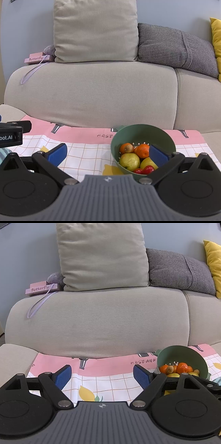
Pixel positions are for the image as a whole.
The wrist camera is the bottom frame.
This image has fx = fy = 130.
Estimate depth: the bowl at (185, 355).
A) 25.1 in B) 37.5 in C) 55.9 in D) 16.9 in
D)
Estimate depth: the point at (132, 286).
A) 8.5 in B) 13.6 in C) 21.9 in
C)
Estimate depth: the point at (200, 404).
A) 0.8 in B) 1.2 in C) 1.9 in
C)
Estimate depth: the point at (77, 335).
A) 89.5 in B) 42.8 in C) 20.4 in
C)
Estimate depth: the point at (57, 296).
A) 37.1 in B) 20.5 in C) 67.3 in
B)
Estimate depth: the point at (152, 397).
A) 4.0 in B) 9.9 in C) 2.6 in D) 6.3 in
C)
The point at (95, 374) or the point at (170, 311), which one's closer?
A) the point at (95, 374) B) the point at (170, 311)
A)
